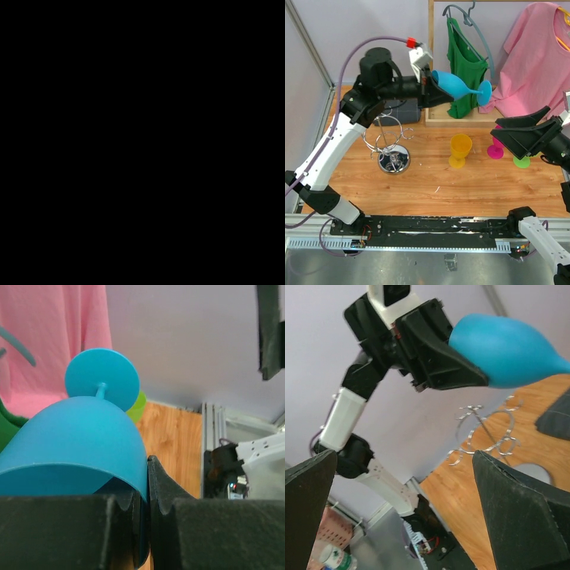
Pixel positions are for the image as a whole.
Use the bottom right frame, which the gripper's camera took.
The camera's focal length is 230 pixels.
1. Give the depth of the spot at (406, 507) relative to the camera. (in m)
About 0.64 m from the camera.
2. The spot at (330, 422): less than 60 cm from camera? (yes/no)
yes
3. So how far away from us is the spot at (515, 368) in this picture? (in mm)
Close to 233 mm.
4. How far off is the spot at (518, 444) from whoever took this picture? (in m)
Somewhere near 0.79 m.
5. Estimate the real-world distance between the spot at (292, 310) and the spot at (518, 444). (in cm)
They're about 84 cm apart.
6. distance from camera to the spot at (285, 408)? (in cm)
Looks like 75 cm.
